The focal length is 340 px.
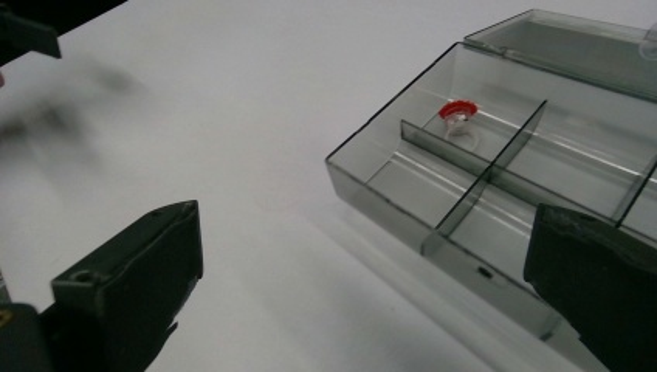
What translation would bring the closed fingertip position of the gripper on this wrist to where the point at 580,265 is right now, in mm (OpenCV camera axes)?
(45, 11, -41)

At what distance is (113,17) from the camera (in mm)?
481

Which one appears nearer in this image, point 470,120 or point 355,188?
point 355,188

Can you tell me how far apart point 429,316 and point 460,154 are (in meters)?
0.093

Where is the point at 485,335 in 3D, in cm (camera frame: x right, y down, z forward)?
(7.1, 6.7, 15.1)

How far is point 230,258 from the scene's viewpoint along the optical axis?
0.670ft

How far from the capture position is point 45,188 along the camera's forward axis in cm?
28.3

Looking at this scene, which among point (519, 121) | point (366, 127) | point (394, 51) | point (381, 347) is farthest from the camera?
point (394, 51)

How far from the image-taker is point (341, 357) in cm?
15.9

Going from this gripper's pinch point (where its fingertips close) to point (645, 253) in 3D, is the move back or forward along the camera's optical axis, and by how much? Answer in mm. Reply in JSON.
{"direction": "back", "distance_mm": 49}

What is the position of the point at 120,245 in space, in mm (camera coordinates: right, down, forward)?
(-40, 12, 65)

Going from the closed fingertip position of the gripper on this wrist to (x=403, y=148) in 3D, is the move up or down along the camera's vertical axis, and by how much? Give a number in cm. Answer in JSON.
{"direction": "up", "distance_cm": 3.1}

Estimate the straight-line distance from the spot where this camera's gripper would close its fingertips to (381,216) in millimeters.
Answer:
66

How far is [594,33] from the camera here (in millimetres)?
244

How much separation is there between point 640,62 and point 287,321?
10.86 inches

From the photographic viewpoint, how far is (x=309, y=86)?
28.5cm

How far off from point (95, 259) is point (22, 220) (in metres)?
0.286

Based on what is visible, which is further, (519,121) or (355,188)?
(519,121)

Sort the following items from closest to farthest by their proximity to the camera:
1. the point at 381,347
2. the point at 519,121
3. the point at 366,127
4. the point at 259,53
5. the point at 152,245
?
the point at 152,245, the point at 381,347, the point at 366,127, the point at 519,121, the point at 259,53

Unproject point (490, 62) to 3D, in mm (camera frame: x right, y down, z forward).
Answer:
(100, -76, 206)

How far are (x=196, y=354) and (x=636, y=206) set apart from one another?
0.238 m

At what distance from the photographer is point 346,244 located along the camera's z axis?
192 millimetres

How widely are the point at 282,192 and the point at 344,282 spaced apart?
0.076 m

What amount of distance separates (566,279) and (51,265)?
0.292 m

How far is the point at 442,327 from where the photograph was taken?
156mm

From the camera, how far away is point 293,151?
0.803ft
